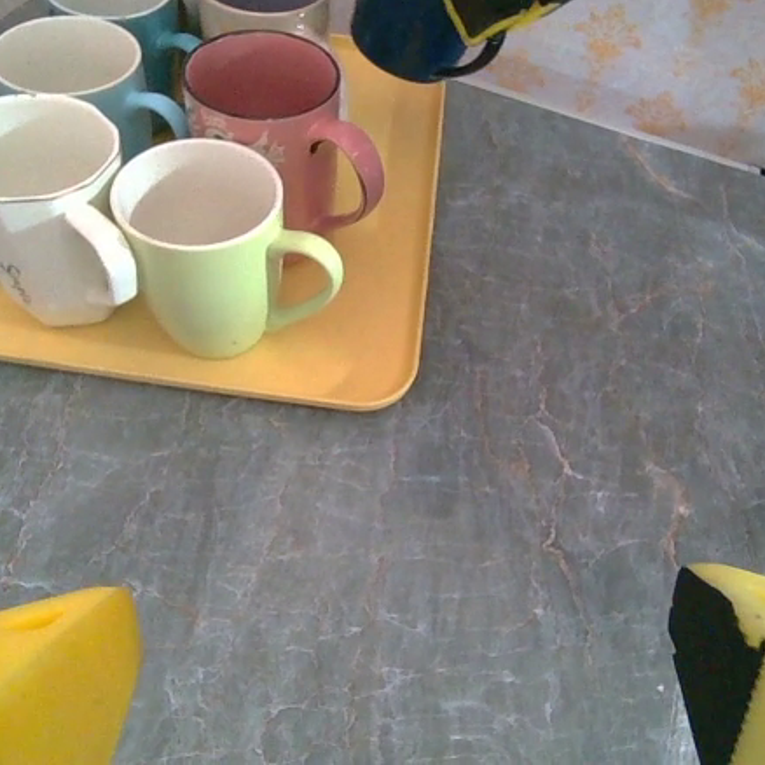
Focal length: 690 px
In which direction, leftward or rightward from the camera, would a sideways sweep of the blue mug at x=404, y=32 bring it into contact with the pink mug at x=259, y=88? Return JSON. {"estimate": "leftward"}
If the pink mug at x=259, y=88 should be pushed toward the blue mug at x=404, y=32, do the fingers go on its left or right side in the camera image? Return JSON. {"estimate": "left"}
